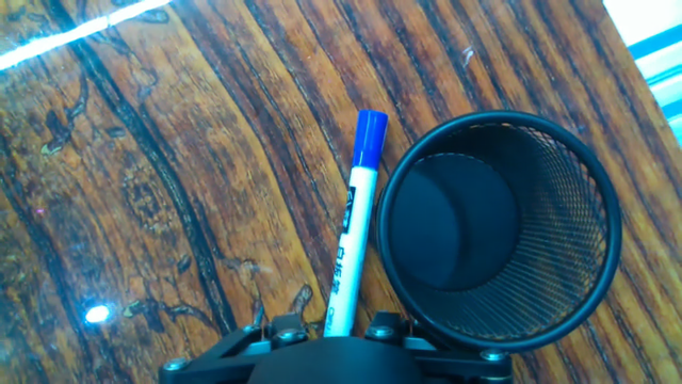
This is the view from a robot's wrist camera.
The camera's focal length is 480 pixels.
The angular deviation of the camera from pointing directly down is 1°.
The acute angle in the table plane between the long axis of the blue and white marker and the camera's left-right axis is 81°.
